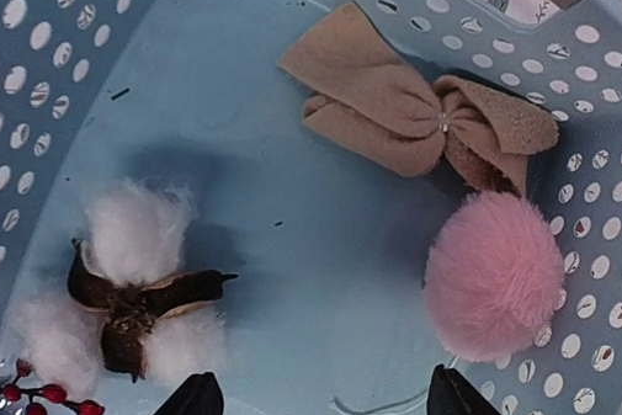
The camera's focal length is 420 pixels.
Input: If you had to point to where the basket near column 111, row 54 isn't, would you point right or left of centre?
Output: right
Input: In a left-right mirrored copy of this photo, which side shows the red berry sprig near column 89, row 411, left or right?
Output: right
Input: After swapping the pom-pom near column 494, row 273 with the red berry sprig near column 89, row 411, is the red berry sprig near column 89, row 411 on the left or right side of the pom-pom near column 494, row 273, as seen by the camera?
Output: right
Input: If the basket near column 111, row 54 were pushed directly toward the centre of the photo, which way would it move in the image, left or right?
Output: right
